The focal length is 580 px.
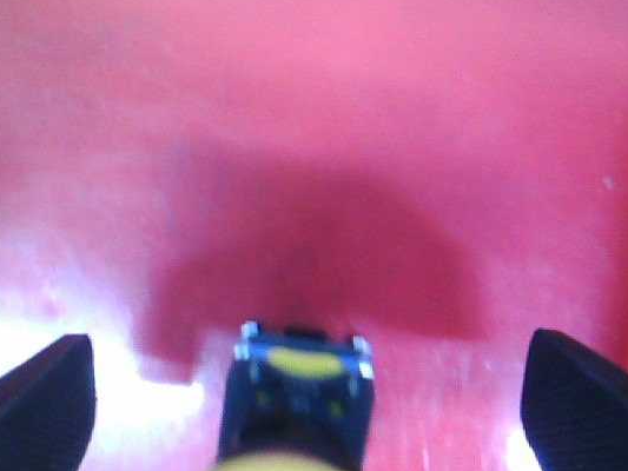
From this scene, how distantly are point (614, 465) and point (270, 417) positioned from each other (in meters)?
0.057

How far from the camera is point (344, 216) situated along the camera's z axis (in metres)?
0.146

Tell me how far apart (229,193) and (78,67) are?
0.047 m

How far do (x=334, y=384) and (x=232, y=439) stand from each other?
2.1 cm

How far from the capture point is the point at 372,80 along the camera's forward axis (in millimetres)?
143

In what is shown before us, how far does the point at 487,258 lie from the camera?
14.7cm

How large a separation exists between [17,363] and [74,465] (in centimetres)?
4.9

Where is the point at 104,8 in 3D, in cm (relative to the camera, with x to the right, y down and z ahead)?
(-5.0, -5.5, 14.0)

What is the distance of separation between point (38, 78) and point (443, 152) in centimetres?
10.1

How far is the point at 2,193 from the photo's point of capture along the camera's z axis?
0.471ft

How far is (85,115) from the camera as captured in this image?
142mm

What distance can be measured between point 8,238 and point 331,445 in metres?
0.096

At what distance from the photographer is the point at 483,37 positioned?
14.2 centimetres

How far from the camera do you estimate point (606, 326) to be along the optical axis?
14.9cm

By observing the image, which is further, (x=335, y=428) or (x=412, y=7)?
(x=412, y=7)

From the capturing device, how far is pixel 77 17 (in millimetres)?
140

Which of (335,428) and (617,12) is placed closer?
(335,428)

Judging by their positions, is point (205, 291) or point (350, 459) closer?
point (350, 459)

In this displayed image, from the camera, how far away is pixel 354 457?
0.356 feet

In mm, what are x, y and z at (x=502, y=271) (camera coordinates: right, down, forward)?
(48, 9, 148)

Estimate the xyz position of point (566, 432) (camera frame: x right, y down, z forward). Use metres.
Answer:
(0.045, 0.035, 0.105)
